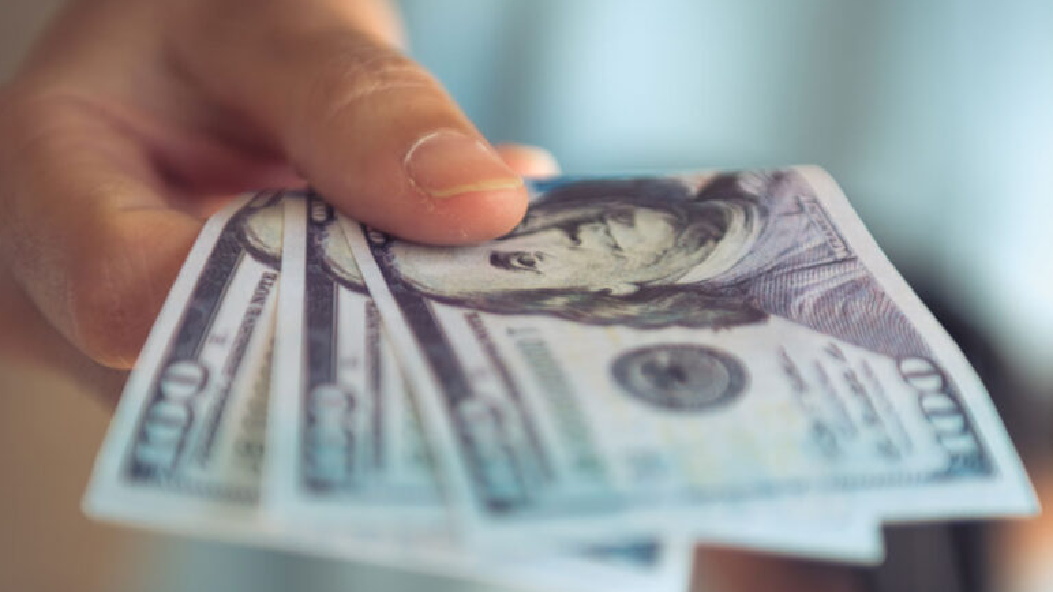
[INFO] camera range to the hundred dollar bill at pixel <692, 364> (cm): 18.3
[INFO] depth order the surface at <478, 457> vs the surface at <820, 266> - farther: surface at <820, 266>
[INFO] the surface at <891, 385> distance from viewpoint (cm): 18.5
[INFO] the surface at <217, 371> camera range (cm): 17.8
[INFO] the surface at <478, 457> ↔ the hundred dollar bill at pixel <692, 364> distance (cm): 2.9
